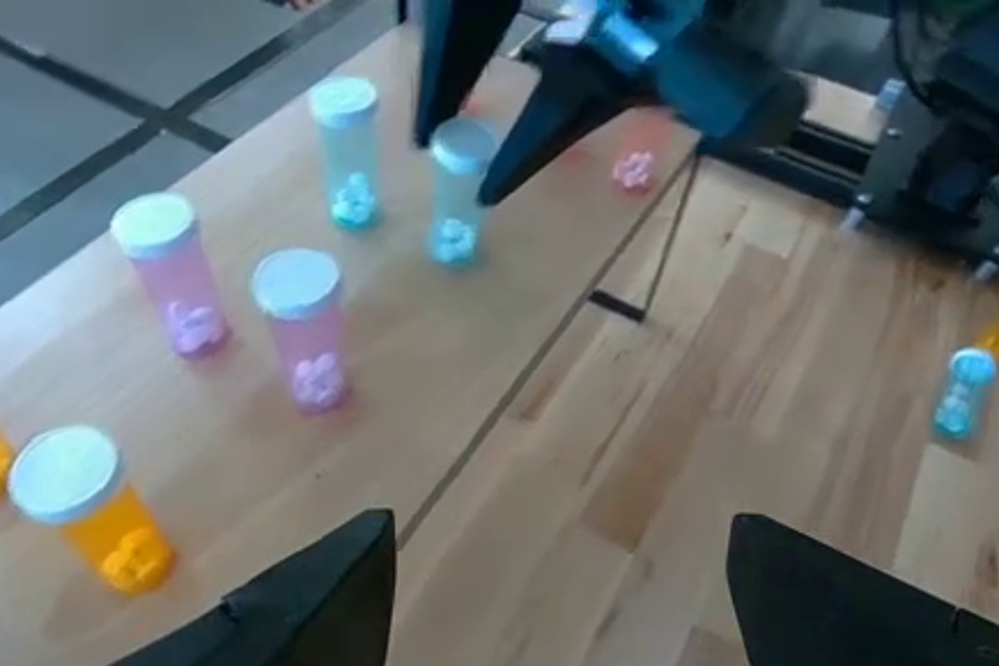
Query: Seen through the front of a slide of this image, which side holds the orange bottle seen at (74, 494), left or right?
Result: Left.
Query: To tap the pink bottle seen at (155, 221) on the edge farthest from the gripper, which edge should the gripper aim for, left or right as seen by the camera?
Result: Left.
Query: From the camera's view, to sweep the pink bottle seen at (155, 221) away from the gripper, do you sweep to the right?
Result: No.
